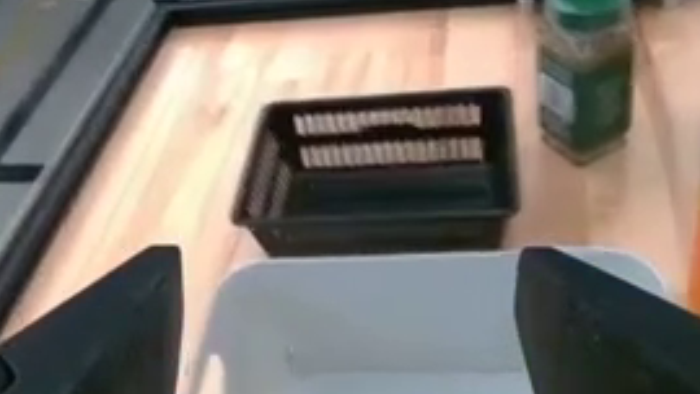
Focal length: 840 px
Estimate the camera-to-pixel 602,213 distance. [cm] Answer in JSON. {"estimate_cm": 50.2}
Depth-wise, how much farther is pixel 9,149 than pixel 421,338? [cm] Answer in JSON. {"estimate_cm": 170.7}
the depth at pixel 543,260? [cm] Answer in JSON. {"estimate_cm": 10.3}
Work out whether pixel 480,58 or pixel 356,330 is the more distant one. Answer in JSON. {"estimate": "pixel 480,58"}
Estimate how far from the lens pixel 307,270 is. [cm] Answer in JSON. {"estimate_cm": 39.1}
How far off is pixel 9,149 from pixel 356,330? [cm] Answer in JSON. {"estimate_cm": 193.8}
